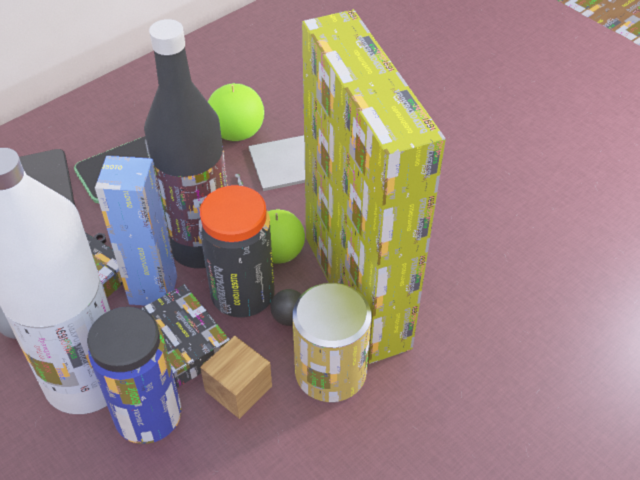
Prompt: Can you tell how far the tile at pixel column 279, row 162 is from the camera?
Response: Close to 1064 mm.

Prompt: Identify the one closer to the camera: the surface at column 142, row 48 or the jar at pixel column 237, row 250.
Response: The jar at pixel column 237, row 250.

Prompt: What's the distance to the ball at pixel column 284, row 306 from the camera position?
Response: That's 881 mm.

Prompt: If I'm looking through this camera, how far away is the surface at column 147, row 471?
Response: That's 800 mm.

